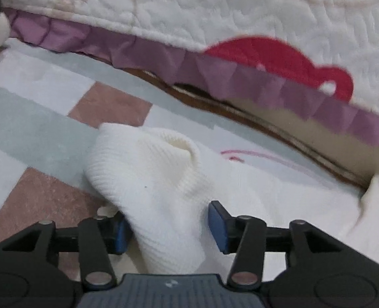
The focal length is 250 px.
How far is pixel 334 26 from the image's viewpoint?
22.0cm

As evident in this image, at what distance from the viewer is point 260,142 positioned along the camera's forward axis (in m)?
0.322

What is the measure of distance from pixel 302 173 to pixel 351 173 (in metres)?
0.143

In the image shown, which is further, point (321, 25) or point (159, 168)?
point (321, 25)

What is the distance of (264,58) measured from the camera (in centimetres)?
26.6

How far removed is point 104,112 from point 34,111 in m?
0.073

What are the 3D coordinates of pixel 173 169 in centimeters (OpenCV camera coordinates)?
(-1.1, 1.0, 16.0)

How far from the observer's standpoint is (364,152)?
334 mm

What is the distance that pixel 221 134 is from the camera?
298mm

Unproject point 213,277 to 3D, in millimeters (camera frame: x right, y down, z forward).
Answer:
(7, 34, 62)

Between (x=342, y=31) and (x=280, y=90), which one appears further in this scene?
(x=280, y=90)

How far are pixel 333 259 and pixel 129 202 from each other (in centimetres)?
10.7

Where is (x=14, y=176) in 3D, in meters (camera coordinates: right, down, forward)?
(-0.140, 0.018, 0.161)

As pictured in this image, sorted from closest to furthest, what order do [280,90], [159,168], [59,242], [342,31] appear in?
[59,242] < [159,168] < [342,31] < [280,90]

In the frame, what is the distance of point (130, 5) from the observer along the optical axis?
23.8 cm

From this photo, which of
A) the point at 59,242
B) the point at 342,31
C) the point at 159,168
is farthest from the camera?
the point at 342,31

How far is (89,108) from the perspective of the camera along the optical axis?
236mm

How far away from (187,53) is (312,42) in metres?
0.150

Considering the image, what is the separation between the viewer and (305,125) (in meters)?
0.324

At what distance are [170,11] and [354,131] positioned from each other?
0.304m

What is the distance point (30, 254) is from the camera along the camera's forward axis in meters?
0.060

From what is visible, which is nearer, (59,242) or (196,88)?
(59,242)

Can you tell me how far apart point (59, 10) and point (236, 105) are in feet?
0.855
